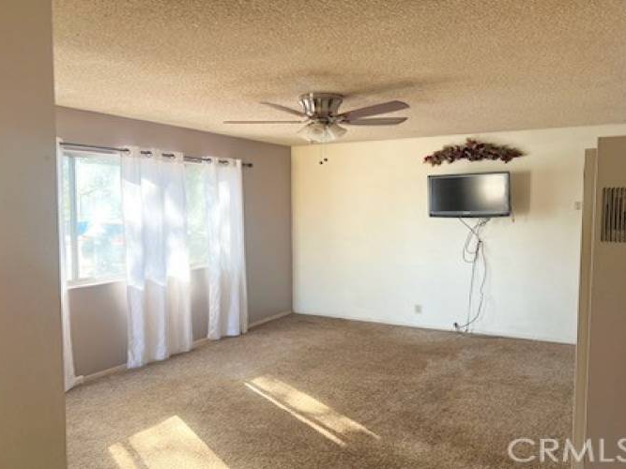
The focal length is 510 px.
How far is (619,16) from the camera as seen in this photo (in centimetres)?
222

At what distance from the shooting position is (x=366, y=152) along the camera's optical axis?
259 inches

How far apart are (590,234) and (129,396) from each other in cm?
351

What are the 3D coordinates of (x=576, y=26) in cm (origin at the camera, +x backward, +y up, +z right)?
(-234, 93, 118)

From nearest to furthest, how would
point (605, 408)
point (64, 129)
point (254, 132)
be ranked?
1. point (605, 408)
2. point (64, 129)
3. point (254, 132)

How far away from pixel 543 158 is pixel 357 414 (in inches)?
142

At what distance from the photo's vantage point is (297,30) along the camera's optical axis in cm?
234

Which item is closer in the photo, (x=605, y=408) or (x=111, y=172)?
(x=605, y=408)

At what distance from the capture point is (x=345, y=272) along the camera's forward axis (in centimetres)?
689

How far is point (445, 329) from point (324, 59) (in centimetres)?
430

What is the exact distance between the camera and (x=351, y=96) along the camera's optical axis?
12.2 ft

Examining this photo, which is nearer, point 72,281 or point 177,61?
point 177,61

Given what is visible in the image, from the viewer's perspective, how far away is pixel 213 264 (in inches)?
223

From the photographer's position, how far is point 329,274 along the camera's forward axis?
700 centimetres

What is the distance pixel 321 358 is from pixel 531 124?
10.4ft

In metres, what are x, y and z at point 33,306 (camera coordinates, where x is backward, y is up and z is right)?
(-1.41, -0.20, -0.79)

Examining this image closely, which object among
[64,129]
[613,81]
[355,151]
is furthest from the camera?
[355,151]

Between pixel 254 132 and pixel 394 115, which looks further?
pixel 254 132

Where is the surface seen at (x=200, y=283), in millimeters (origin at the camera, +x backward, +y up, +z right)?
(-5704, -556, -1272)

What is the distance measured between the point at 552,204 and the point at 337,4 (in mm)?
4393

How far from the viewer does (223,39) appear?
2.45m

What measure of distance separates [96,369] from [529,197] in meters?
4.77

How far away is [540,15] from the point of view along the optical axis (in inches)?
86.6
